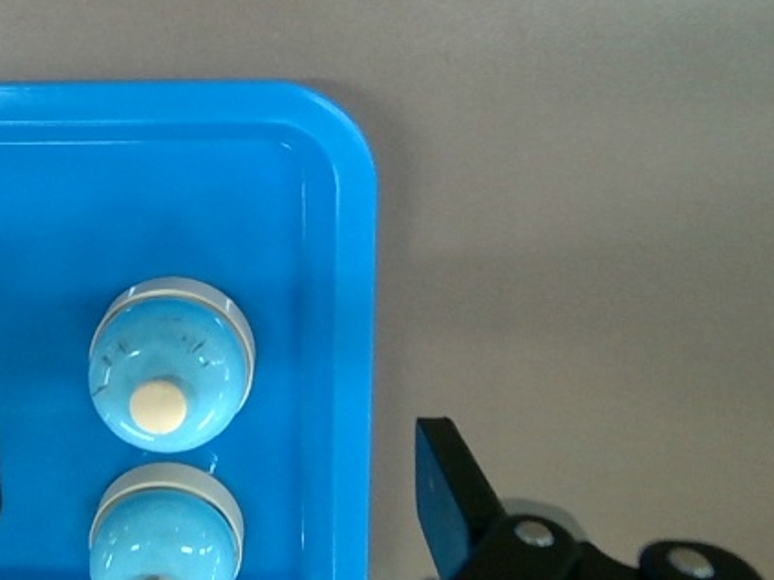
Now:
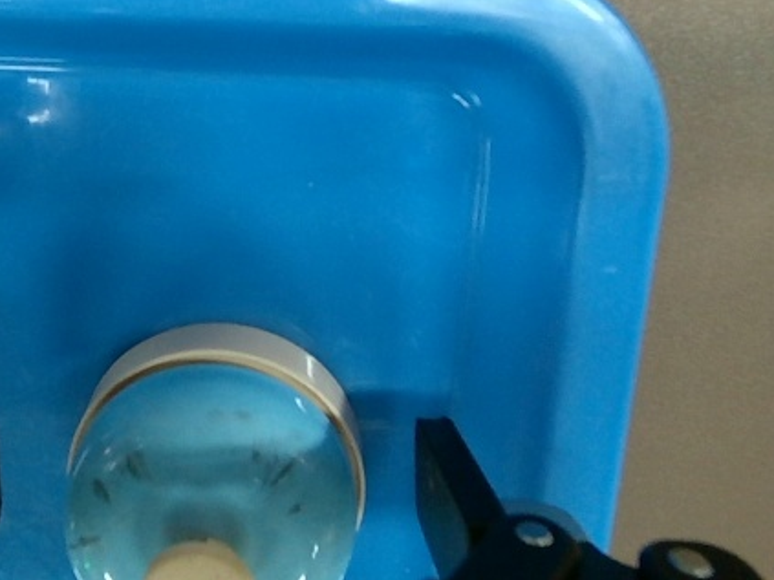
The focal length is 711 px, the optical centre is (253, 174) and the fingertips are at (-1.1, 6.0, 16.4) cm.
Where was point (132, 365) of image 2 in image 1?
[121, 300]
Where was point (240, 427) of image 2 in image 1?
[175, 325]
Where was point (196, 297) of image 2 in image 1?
[153, 263]
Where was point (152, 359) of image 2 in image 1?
[131, 297]
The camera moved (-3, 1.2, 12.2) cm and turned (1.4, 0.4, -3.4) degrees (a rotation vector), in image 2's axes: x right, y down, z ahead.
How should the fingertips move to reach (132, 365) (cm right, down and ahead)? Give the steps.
Same point in image 1: (121, 300)
Lens distortion: small
With the camera's turn undone = (121, 300) rotated by (-1.4, -0.4, 3.4) degrees = (107, 310)
Parallax in y = 310 - 365 = -55 px
Pixels from centre = 310 - 174 = 136 px
Depth = (focal length * move down - pixels from centre * move ahead) / parallax = (711 * 1.2 - 136 * 12.2) / (-55) = (853.2 - 1659.2) / (-55) = -806 / (-55) = 14.7 cm
Right of the camera = (x - centre x) * depth / focal length = (132 - 253) * 14.7 / 711 = -2.5 cm
Down from the camera = (y - centre y) * depth / focal length = (365 - 174) * 14.7 / 711 = 3.9 cm
From the fingertips = (right, down, depth) - fingertips = (-2.5, 3.9, 14.7) - (-1.1, 6.0, 16.4) = (-1.4, -2.1, -1.7) cm
Between the fingers? no
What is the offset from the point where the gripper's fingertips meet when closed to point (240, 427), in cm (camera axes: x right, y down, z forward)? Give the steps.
Same point in image 1: (175, 325)
Lens distortion: small
With the camera's turn undone = (175, 325) rotated by (-1.4, -0.4, 3.4) degrees = (160, 338)
Parallax in y = 338 - 427 = -89 px
Pixels from centre = 338 - 174 = 164 px
Depth = (focal length * move down - pixels from centre * move ahead) / parallax = (711 * 1.2 - 164 * 12.2) / (-89) = (853.2 - 2000.8) / (-89) = -1147.6 / (-89) = 12.9 cm
Right of the camera = (x - centre x) * depth / focal length = (240 - 253) * 12.9 / 711 = -0.2 cm
Down from the camera = (y - centre y) * depth / focal length = (427 - 174) * 12.9 / 711 = 4.6 cm
From the fingertips = (right, down, depth) - fingertips = (-0.2, 4.6, 12.9) - (-1.1, 6.0, 16.4) = (0.9, -1.4, -3.5) cm
Between the fingers? maybe
